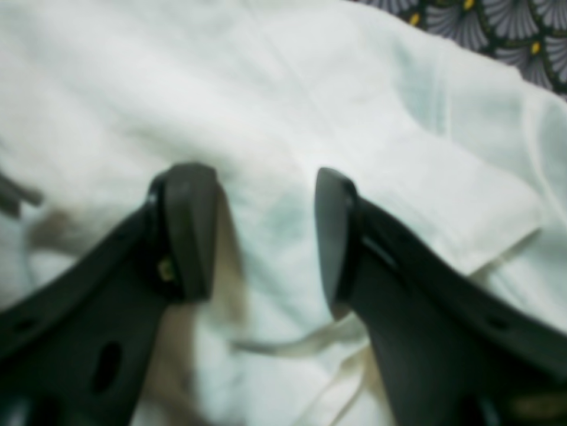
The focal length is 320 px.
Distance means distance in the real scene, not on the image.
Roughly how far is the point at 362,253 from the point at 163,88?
92mm

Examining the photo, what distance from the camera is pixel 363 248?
8.4cm

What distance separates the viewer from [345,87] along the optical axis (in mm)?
129

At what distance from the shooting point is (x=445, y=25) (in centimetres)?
15.4

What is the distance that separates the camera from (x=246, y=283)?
0.109 meters

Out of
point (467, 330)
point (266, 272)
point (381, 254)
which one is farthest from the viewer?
point (266, 272)

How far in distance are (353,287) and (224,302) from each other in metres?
0.043

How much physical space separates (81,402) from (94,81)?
10.5 cm

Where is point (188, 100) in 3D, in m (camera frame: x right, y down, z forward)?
(-0.036, -0.042, 0.119)

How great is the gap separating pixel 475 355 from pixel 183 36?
0.443 feet

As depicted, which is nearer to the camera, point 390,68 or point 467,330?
point 467,330

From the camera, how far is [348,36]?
128 millimetres

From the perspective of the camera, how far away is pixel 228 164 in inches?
4.49

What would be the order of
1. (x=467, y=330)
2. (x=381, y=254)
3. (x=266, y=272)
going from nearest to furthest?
(x=467, y=330) < (x=381, y=254) < (x=266, y=272)

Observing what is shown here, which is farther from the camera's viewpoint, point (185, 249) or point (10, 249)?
point (10, 249)

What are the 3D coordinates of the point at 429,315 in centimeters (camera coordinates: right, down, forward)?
(2.8, 2.0, 6.4)

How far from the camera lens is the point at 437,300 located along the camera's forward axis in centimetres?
6.2

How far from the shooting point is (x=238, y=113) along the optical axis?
123 mm

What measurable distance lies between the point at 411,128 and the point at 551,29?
0.321 ft

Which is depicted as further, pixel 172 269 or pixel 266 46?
pixel 266 46

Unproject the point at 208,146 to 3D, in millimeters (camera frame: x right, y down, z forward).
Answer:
(-27, -24, 114)

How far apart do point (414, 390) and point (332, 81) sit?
107mm

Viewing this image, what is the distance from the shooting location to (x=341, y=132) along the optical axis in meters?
0.129
